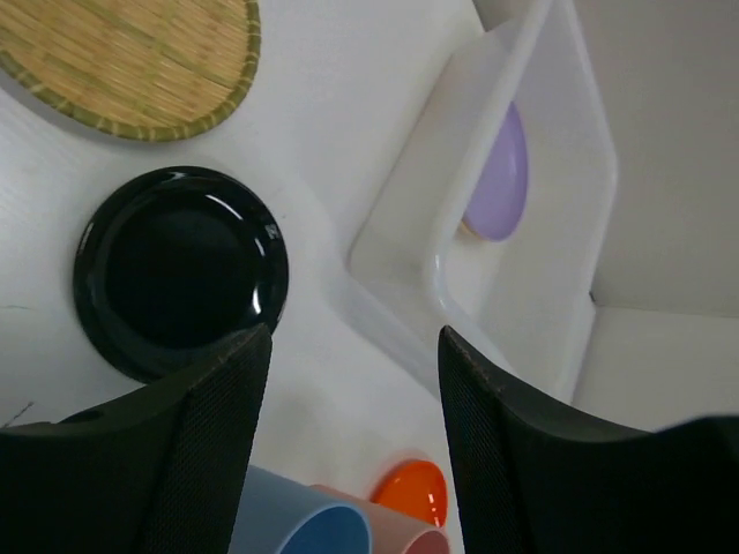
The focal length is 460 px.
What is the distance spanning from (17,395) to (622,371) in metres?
0.994

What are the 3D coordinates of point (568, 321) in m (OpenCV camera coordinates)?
(0.241, 0.049, 0.546)

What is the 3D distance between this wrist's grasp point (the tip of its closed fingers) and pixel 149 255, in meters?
0.200

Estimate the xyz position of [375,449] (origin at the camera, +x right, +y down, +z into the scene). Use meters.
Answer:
(0.007, 0.178, 0.479)

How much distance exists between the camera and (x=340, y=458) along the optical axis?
440 mm

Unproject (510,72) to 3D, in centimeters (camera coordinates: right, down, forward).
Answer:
(12.4, -18.4, 39.6)

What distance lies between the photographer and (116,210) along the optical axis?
0.268 metres

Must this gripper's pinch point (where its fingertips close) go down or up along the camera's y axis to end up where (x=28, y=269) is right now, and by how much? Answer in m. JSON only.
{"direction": "up", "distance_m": 0.023}

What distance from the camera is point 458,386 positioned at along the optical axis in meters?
0.107

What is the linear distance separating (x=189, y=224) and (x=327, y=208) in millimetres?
134

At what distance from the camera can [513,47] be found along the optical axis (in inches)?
16.22

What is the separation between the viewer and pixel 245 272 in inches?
13.47

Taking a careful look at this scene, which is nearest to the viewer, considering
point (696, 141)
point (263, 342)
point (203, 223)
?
point (263, 342)

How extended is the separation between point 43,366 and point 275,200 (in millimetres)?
194

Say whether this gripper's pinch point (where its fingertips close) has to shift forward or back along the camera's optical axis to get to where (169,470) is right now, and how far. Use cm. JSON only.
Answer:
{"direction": "back", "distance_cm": 7.4}

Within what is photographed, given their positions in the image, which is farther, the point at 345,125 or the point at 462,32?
the point at 462,32

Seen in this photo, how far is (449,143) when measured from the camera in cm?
40.4

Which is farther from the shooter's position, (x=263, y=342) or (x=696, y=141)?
(x=696, y=141)

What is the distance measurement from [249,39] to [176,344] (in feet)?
0.725

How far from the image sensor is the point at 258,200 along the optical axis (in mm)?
337

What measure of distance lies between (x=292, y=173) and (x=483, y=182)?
0.294 m

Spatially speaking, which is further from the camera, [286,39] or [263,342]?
[286,39]

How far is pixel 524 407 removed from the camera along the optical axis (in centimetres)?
8.1

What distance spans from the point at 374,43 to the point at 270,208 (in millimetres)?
207

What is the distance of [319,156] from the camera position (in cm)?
39.9

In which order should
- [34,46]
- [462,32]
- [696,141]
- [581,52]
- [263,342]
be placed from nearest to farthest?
1. [263,342]
2. [34,46]
3. [581,52]
4. [462,32]
5. [696,141]

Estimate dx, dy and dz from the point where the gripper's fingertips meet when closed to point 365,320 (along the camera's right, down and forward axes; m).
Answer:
(0.002, 0.022, 0.304)
